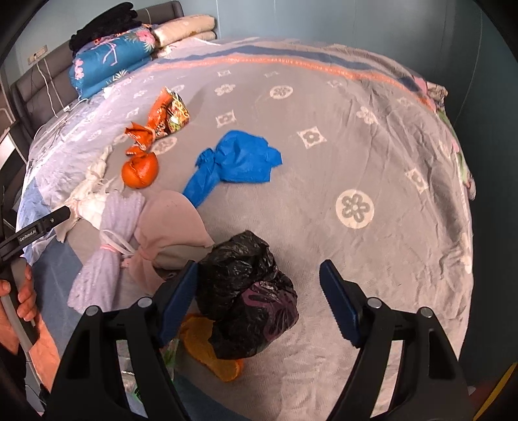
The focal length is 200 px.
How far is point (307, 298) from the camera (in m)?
0.149
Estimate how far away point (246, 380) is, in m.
0.110
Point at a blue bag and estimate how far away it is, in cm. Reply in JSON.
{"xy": [236, 158], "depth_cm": 21.7}
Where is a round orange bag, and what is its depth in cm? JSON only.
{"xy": [141, 170], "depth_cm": 21.5}
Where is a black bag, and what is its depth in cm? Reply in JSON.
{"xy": [245, 291], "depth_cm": 11.2}
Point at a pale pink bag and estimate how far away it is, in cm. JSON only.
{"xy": [172, 233], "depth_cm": 15.1}
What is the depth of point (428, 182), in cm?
19.9
